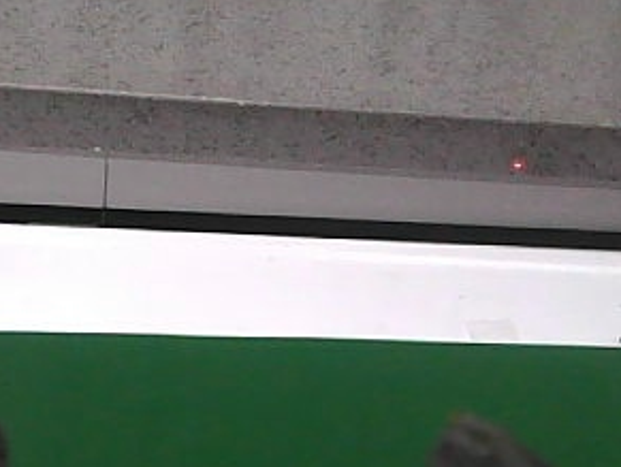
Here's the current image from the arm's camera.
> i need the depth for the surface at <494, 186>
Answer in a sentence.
From the viewpoint of this photo, the surface at <494, 186> is 672 millimetres away.
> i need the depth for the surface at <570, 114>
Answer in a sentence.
From the viewpoint of this photo, the surface at <570, 114> is 643 millimetres away.
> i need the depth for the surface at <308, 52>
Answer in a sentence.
From the viewpoint of this photo, the surface at <308, 52> is 662 millimetres away.
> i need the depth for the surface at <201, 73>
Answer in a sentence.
From the viewpoint of this photo, the surface at <201, 73> is 616 millimetres away.
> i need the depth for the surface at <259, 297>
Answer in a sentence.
From the viewpoint of this photo, the surface at <259, 297> is 607 millimetres away.
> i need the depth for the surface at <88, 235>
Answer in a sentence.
From the viewpoint of this photo, the surface at <88, 235> is 630 millimetres away.
